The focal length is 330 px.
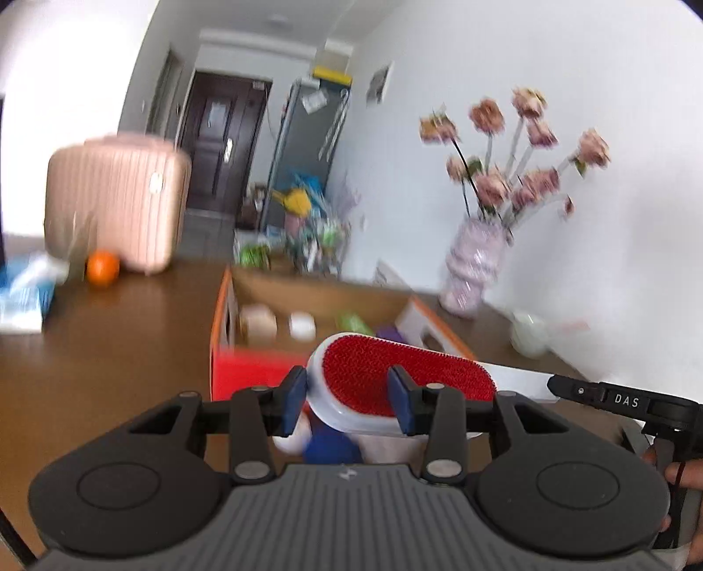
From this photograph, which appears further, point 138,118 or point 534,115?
point 138,118

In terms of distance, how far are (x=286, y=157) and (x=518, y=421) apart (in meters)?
3.173

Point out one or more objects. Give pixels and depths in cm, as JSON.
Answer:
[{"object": "red cardboard box", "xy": [259, 369], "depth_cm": 29.9}, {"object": "lint brush", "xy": [396, 378], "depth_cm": 12.5}, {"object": "brown table", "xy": [110, 352], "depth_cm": 32.0}, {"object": "blue cap", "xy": [330, 444], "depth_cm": 28.5}]

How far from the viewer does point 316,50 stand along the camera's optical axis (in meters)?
3.517

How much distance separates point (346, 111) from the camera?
2.782m

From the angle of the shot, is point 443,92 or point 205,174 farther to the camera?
point 205,174

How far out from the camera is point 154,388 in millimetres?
299

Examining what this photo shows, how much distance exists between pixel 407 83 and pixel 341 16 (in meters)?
1.636

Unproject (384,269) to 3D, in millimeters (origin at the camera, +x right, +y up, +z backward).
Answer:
(178, 129, -1698)

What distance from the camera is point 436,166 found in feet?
4.435

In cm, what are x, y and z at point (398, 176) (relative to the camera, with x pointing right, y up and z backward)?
(26.5, 63.6, -169.4)

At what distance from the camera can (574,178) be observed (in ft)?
2.205

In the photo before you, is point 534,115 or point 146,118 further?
point 146,118

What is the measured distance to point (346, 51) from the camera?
3.022m

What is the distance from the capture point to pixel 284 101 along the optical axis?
404.6 cm

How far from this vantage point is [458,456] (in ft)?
0.210

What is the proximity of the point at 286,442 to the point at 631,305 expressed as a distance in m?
0.715

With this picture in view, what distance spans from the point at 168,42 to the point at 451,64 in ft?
9.461
